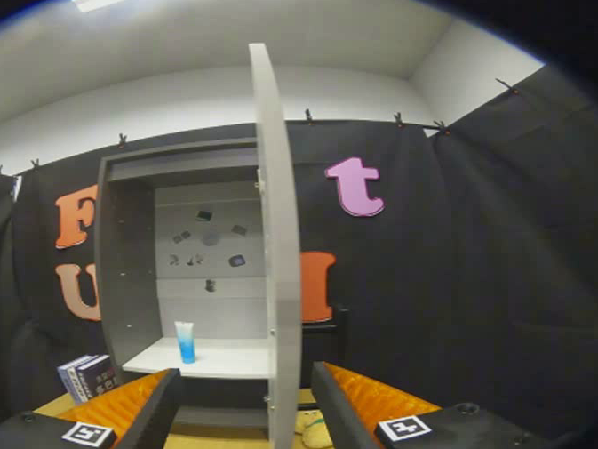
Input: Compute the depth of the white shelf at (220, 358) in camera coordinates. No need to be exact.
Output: Roughly 653 millimeters from the viewpoint.
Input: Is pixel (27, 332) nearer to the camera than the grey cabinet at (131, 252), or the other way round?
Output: The grey cabinet at (131, 252) is in front.
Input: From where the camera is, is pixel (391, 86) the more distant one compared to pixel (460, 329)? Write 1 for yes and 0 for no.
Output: 1
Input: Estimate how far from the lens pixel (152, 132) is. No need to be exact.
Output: Maybe 1295 millimeters.
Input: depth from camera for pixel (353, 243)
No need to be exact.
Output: Approximately 1017 millimeters.
